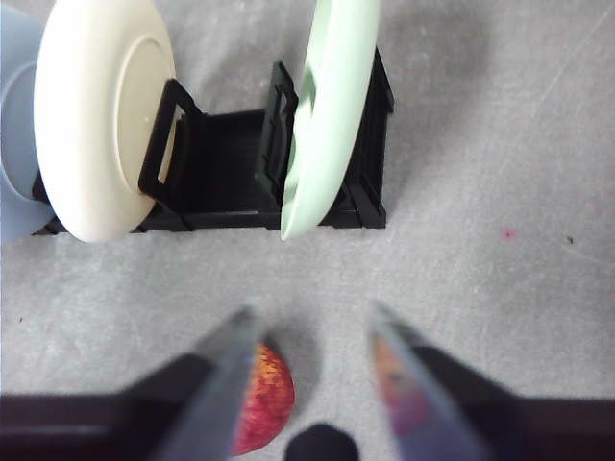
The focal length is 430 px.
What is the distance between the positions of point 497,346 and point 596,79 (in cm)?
20.8

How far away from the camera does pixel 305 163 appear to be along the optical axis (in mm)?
205

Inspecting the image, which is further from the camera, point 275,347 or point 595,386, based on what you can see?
point 275,347

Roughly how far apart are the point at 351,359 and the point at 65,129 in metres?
0.231

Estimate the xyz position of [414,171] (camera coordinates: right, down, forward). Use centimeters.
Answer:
(7.8, -4.6, 34.1)

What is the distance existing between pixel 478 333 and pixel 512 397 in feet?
0.712

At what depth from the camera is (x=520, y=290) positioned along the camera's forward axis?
284mm

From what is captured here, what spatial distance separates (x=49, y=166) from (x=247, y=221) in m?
0.153

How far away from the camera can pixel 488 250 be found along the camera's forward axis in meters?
0.300

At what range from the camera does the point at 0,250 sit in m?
0.476

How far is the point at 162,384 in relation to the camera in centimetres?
8.3

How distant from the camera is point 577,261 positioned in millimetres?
278

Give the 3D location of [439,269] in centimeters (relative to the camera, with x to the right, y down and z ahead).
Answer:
(8.8, 2.9, 30.7)

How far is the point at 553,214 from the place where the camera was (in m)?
0.293

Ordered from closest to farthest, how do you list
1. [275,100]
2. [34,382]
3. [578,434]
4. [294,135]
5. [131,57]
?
[578,434] < [131,57] < [275,100] < [294,135] < [34,382]

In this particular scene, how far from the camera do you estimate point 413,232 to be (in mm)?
323

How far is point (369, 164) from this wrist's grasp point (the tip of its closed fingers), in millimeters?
180

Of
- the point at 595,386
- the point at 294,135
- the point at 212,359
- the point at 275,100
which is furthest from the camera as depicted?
the point at 294,135

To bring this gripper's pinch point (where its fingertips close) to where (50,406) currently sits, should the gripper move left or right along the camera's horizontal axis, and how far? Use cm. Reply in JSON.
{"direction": "left", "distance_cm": 3.4}

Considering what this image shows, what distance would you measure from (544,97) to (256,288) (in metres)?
0.265

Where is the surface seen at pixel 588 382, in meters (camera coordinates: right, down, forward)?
(0.160, 0.090, 0.254)

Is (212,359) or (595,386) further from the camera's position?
(595,386)

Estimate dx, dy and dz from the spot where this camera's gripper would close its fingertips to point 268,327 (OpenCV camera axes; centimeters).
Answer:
(-3.6, 5.1, 20.2)

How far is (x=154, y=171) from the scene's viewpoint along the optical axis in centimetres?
34.3

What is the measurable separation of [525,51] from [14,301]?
20.64 inches

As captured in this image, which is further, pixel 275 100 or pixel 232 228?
pixel 232 228

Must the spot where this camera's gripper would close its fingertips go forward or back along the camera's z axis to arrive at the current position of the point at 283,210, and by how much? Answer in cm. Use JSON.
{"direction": "forward", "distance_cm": 16.1}
